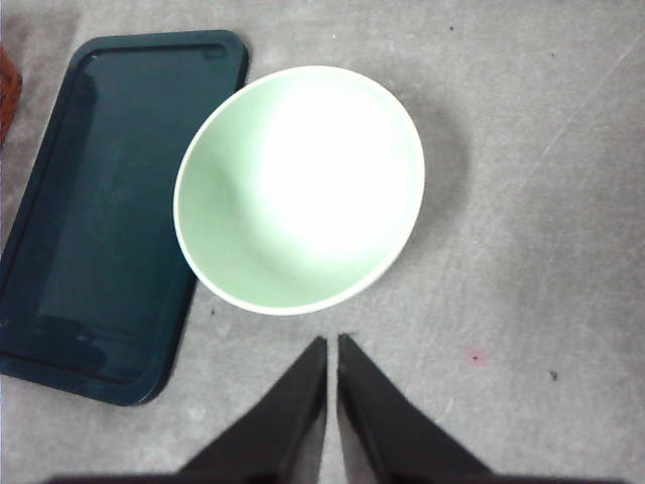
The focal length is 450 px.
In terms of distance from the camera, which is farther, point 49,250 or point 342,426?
point 49,250

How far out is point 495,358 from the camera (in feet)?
0.775

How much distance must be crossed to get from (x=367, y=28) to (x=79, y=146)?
0.234 m

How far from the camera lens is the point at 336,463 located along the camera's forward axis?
243mm

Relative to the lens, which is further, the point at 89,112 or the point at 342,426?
the point at 89,112

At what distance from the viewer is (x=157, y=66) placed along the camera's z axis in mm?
354

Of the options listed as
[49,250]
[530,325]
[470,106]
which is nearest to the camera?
[530,325]

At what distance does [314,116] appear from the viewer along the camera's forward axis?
0.910ft

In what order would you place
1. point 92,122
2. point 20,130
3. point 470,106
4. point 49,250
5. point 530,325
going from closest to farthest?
1. point 530,325
2. point 470,106
3. point 49,250
4. point 92,122
5. point 20,130

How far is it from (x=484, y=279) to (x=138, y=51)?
0.314 metres

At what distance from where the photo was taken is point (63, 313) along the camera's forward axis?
1.026 feet

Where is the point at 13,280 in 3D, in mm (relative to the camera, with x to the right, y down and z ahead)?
(-231, 29, 333)

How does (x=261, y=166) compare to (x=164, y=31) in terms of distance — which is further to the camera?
(x=164, y=31)

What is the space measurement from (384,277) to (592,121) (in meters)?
0.145

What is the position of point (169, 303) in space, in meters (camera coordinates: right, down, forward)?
(-0.102, 0.039, 0.290)

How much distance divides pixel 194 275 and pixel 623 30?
299mm

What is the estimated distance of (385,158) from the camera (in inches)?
10.36

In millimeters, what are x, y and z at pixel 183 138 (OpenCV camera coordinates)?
(-106, -73, 328)

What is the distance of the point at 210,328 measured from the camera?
28.6 cm

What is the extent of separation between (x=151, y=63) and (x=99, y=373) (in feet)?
0.762

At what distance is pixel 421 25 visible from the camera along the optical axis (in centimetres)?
30.4

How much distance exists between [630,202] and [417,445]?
0.737 feet

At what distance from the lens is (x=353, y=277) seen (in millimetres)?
234
